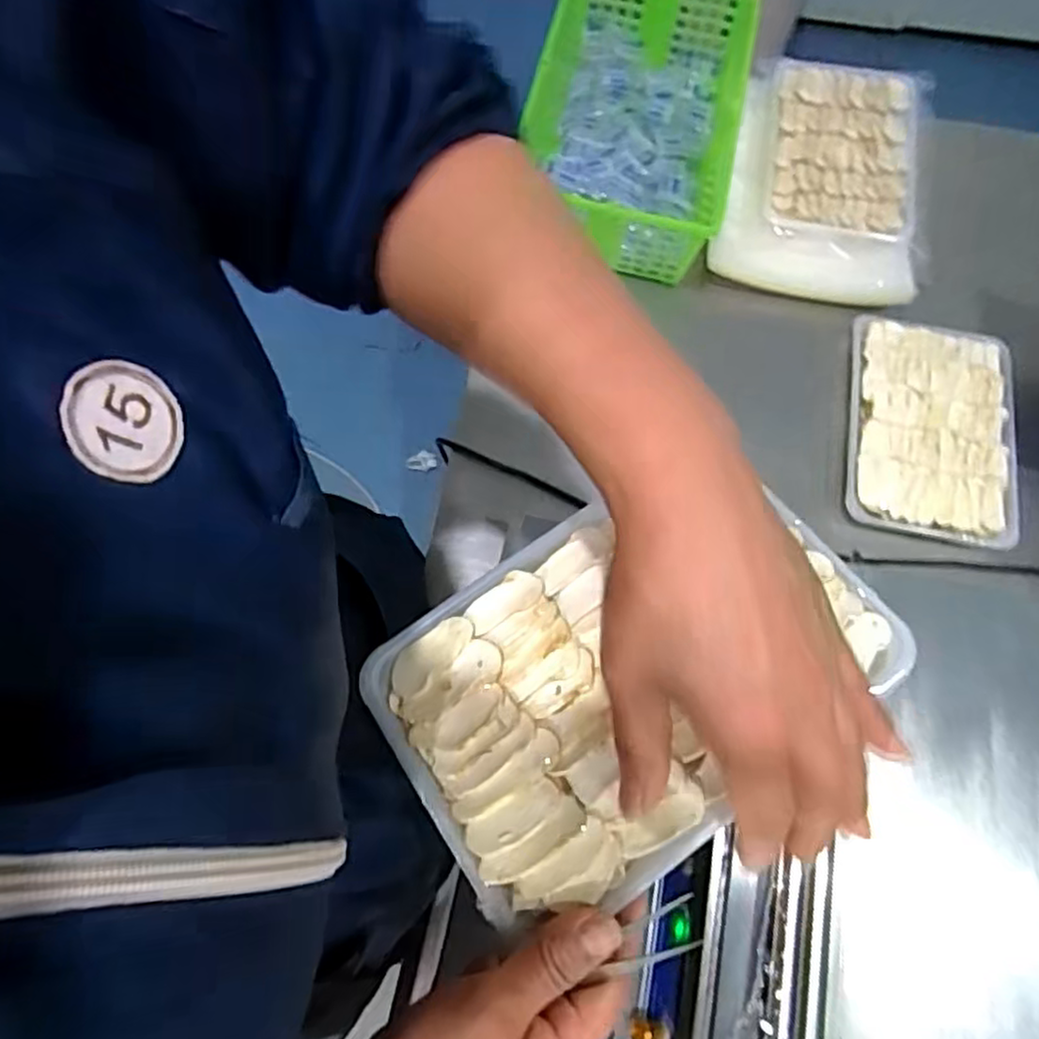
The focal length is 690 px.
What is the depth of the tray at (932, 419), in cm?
68.3
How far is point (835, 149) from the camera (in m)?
0.732
